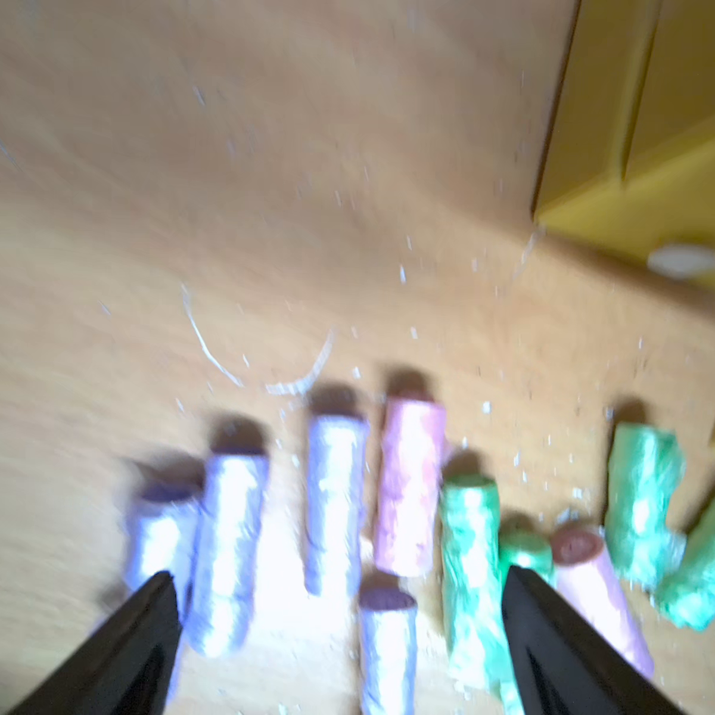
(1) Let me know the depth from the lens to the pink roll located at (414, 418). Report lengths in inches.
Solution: 9.7 inches
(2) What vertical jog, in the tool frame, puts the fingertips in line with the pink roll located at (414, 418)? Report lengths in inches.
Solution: down by 2.0 inches
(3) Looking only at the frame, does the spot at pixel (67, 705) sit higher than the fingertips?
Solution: no
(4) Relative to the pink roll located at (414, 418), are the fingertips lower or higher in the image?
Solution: lower
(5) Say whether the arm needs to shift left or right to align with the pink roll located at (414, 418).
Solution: right
